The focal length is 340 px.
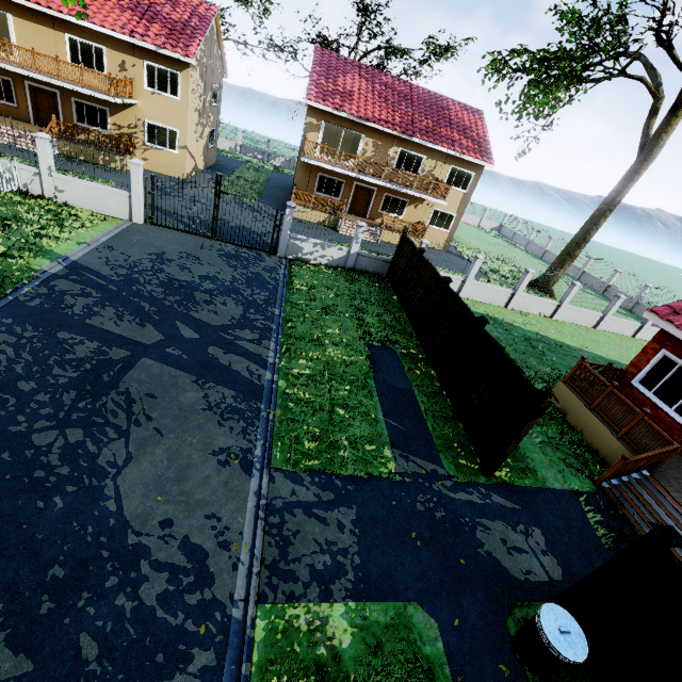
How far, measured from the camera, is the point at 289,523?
599cm

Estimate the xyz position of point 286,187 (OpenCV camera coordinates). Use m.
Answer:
(-5.05, -14.16, 31.36)

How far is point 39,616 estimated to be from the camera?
4199mm

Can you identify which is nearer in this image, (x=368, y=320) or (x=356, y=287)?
(x=368, y=320)

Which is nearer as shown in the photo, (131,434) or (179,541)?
(179,541)

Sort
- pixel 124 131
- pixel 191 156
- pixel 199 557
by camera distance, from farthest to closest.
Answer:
pixel 191 156, pixel 124 131, pixel 199 557

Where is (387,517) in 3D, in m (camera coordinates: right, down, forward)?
(0.89, 3.37, 6.52)

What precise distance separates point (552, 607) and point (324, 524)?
12.0 ft

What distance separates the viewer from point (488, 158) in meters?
24.1

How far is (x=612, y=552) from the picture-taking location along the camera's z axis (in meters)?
7.16

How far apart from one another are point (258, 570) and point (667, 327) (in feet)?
41.1

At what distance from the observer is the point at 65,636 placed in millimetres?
4121

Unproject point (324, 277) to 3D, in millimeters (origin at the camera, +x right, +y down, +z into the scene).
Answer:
(-746, -2865, 15406)

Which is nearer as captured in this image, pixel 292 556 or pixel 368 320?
pixel 292 556

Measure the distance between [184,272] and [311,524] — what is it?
10064 mm

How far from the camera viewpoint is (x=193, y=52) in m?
19.6

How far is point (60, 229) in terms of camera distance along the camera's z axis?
12.6 metres

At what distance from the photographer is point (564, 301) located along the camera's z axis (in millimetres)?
19453

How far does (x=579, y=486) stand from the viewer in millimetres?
8570

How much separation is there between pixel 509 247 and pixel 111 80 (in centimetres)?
3641

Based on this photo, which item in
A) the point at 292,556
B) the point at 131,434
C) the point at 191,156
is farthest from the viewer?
the point at 191,156

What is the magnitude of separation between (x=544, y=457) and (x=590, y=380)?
3.37 meters

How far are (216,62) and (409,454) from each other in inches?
1234
